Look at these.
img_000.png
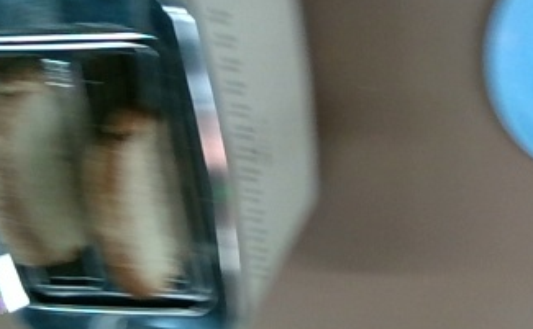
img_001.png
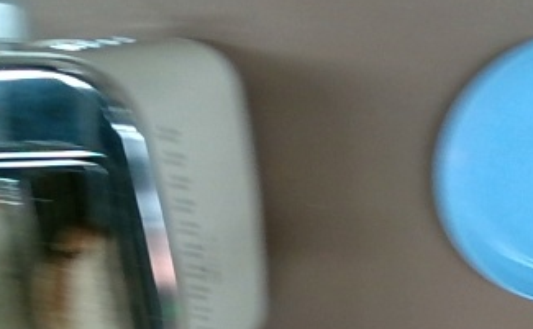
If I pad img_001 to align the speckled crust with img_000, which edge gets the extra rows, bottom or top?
Bottom
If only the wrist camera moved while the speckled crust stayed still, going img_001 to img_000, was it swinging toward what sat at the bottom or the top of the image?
The bottom
